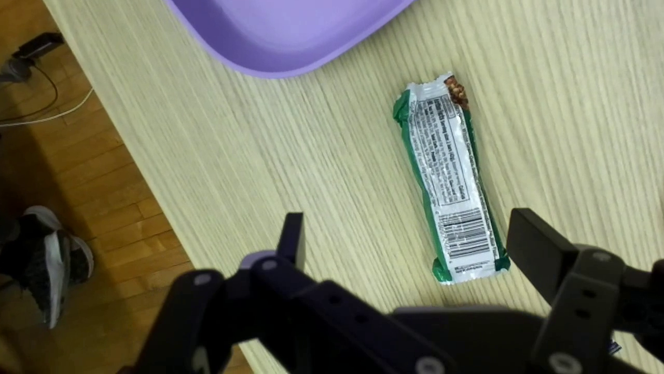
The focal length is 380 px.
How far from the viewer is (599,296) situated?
8.9 centimetres

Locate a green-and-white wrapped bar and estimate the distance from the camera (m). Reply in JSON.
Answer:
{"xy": [452, 181], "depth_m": 0.227}

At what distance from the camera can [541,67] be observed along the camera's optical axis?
22.4 centimetres

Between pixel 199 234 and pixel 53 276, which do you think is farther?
pixel 53 276

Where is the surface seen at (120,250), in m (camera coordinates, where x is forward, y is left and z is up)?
(1.242, 0.705, -0.223)

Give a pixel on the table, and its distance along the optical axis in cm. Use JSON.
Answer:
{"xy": [321, 166], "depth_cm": 26.7}

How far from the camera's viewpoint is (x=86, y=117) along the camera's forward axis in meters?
1.117

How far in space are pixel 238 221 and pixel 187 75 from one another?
0.112m

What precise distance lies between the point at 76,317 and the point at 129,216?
0.507m

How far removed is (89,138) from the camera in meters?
1.137

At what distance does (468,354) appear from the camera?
79mm

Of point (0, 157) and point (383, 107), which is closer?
point (383, 107)

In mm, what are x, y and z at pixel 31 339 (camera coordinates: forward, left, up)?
(1453, 1164, -601)

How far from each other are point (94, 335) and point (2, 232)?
0.525m

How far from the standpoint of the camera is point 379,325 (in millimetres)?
79

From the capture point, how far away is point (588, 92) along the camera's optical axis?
8.78 inches

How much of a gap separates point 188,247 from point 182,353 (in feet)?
0.807

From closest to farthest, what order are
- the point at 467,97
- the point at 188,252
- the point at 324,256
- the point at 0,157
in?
1. the point at 467,97
2. the point at 324,256
3. the point at 188,252
4. the point at 0,157

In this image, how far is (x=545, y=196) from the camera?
0.804 ft
